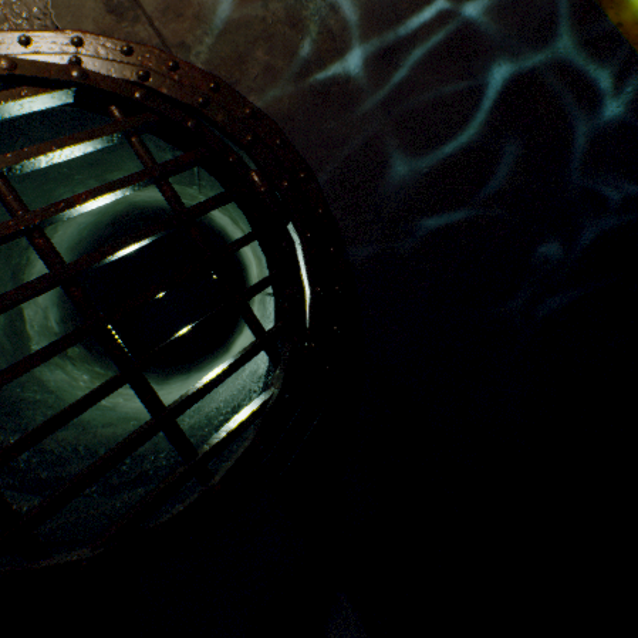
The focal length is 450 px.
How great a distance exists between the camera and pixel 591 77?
2.02 metres

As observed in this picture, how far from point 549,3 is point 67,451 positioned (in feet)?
14.6

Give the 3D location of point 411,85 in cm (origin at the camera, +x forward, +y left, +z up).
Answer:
(252, -55, 138)

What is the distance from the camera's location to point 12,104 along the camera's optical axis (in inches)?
90.4

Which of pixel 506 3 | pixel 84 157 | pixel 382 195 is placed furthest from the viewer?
pixel 84 157

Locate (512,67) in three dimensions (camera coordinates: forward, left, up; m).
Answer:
(2.21, -1.03, 1.33)

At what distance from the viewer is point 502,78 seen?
2.27 meters

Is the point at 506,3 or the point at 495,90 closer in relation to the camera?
the point at 506,3

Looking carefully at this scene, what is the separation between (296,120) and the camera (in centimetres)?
279

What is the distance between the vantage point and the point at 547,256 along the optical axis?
2627 mm

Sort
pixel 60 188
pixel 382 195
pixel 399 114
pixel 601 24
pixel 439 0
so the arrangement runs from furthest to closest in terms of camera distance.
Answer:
pixel 60 188, pixel 382 195, pixel 399 114, pixel 439 0, pixel 601 24

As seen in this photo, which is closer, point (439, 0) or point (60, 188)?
point (439, 0)

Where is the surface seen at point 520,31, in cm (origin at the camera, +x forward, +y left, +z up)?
(211, -103, 146)

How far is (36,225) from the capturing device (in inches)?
90.6

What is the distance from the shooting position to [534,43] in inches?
82.5

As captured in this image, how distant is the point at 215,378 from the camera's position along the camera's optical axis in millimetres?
2648

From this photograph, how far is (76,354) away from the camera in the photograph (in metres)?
6.31

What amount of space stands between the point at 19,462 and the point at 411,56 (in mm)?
3787

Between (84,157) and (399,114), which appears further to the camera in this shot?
(84,157)

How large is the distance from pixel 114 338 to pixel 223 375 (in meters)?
0.61

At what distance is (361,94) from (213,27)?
1021mm

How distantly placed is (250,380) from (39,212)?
2.41 meters

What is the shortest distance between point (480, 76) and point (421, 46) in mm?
385
